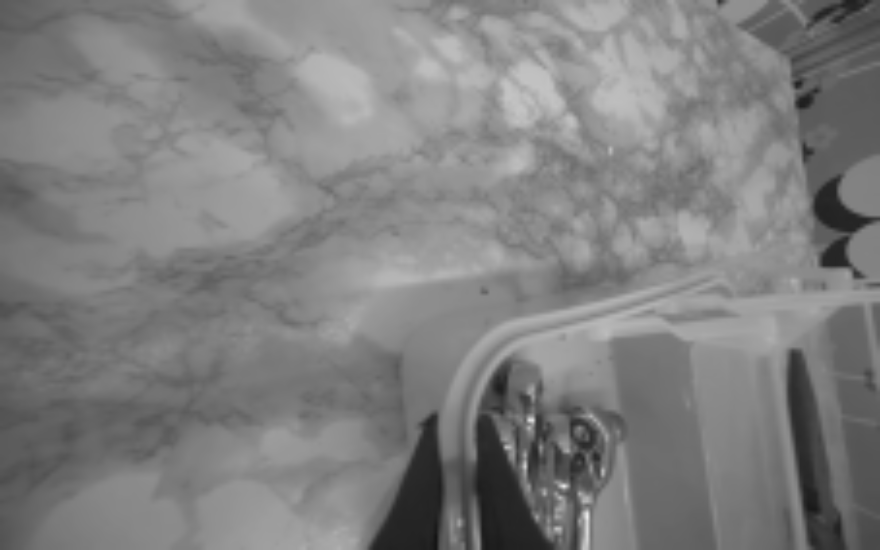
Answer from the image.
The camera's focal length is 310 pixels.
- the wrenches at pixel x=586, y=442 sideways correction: Right by 0.066 m
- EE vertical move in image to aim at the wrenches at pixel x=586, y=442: Down
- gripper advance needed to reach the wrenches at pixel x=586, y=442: 0.038 m
